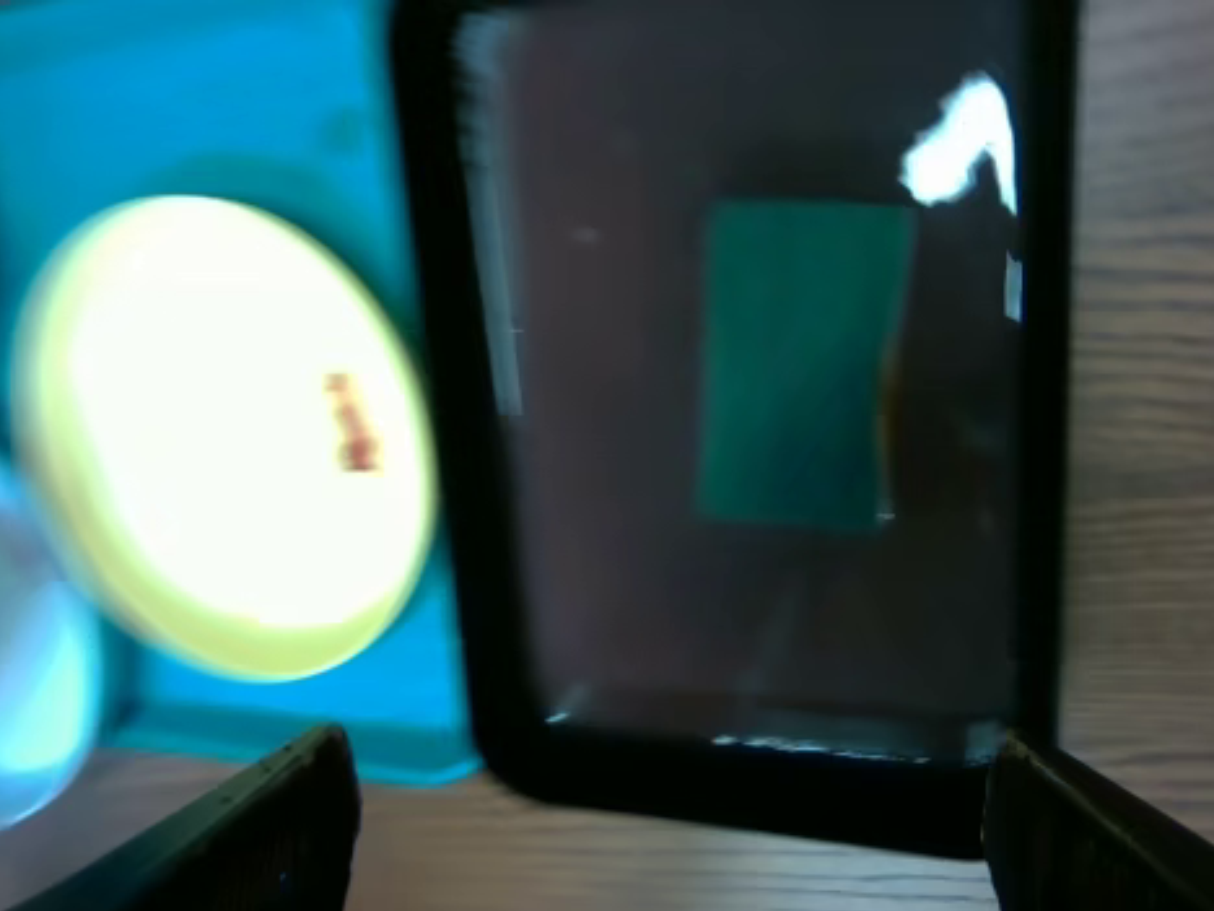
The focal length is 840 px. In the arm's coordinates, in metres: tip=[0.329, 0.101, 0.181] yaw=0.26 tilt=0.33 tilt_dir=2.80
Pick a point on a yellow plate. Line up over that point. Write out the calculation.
Yellow plate: pixel (221, 426)
Spot straight below the gripper: (821, 455)
Gap right in the picture ≈ -0.240 m
Gap up in the picture ≈ -0.011 m, after correcting for the viewing angle (in raw pixels, the point is above the landing spot)
Picture right, in the arm's axes = (cos(yaw), sin(yaw)) = (cos(0.26), sin(0.26)) = (0.966, 0.257)
Picture up, in the arm's axes = (-sin(yaw), cos(yaw)) = (-0.257, 0.966)
Move = gap right × picture right + gap up × picture up = -0.240 × (0.966, 0.257) + (-0.011) × (-0.257, 0.966) = (-0.229, -0.072) m
New position = tip + move = (0.329, 0.101) + (-0.229, -0.072) = (0.100, 0.029) m
Length of the move = √((-0.229)² + (-0.072)²) = 0.240 m
Already lined up (within 0.02 m)? 0.240 ≥ 0.02, so no
